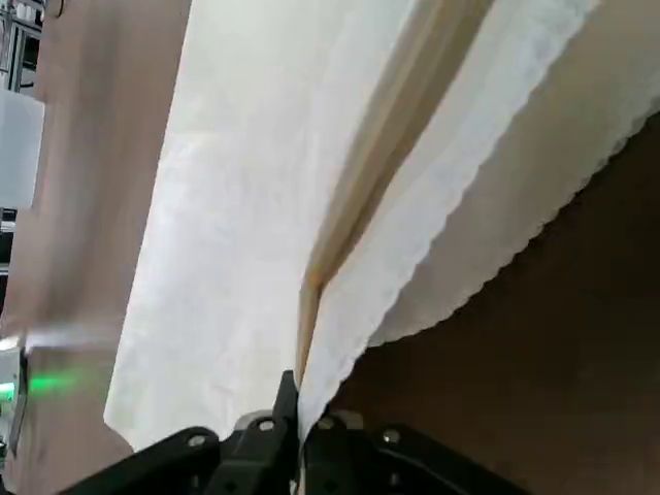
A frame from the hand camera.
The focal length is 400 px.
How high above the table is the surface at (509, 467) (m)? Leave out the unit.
0.00
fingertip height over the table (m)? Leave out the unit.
0.04
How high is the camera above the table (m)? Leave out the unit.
0.15
